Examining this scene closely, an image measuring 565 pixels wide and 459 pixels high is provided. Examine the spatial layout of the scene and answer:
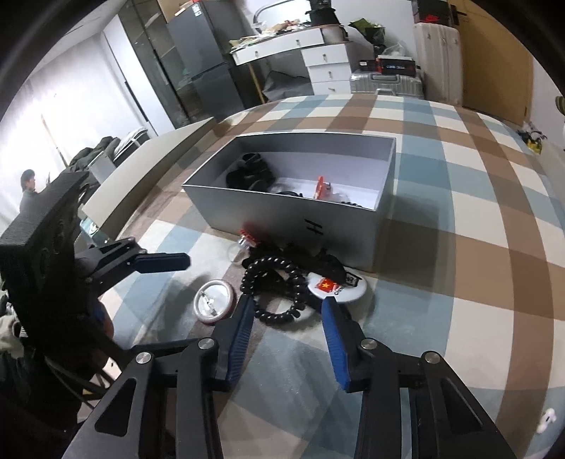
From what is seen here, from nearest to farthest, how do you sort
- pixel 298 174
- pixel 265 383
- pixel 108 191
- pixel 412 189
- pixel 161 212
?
pixel 265 383 < pixel 412 189 < pixel 298 174 < pixel 161 212 < pixel 108 191

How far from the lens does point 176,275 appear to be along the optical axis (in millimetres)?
211

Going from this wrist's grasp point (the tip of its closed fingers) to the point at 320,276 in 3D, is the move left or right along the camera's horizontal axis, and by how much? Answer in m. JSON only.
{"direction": "right", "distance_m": 0.021}

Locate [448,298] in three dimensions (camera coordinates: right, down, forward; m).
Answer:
(0.118, 0.039, 0.126)

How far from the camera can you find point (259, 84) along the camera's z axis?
64.76 inches

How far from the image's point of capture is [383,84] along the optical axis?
3.182 ft

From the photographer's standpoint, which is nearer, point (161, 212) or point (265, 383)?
point (265, 383)

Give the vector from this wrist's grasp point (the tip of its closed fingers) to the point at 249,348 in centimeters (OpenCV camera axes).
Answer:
(-3.0, 4.0, 1.7)

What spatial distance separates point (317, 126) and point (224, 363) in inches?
15.02

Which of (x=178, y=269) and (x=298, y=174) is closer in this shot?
(x=178, y=269)

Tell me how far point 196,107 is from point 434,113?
8.436 feet

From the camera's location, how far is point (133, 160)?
1.612 feet

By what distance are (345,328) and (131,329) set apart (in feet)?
0.740

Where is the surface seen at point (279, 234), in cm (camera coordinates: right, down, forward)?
(-0.7, -0.9, 17.5)

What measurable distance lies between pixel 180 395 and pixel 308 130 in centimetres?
38.6

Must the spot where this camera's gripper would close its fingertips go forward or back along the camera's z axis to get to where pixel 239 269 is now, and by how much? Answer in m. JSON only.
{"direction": "forward", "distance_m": 0.064}

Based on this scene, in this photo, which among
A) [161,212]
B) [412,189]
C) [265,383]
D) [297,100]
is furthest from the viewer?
[297,100]

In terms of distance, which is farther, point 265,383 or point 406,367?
point 265,383

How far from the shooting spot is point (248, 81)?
1627 mm

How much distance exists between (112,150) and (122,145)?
0.098m

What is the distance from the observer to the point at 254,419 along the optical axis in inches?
4.38

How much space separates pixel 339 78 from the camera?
1.245 meters

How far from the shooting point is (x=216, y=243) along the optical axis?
0.733 feet

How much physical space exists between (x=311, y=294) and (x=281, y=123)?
38.1cm

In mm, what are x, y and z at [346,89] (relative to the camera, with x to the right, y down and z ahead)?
(438, -1187, 1300)

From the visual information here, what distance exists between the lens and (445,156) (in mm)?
219

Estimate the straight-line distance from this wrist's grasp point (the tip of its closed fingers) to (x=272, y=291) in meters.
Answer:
0.040
